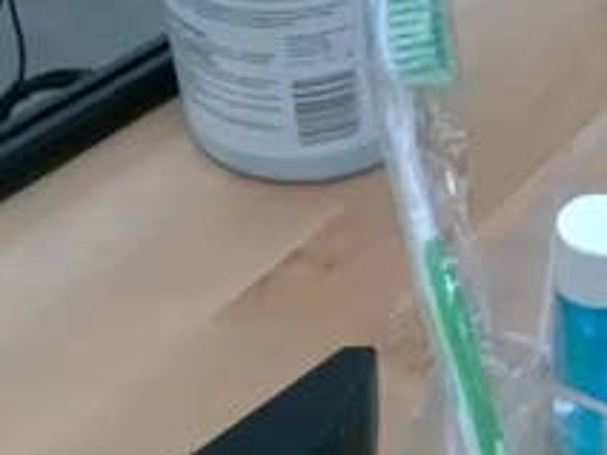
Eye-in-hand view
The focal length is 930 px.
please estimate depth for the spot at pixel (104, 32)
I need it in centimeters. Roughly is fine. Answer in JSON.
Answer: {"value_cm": 205}
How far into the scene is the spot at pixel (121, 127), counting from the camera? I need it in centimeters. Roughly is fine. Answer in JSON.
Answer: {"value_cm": 42}
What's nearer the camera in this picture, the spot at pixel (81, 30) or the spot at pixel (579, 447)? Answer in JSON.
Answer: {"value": "spot at pixel (579, 447)"}
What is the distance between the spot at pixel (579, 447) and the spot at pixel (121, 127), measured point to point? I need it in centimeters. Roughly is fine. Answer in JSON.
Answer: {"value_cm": 25}
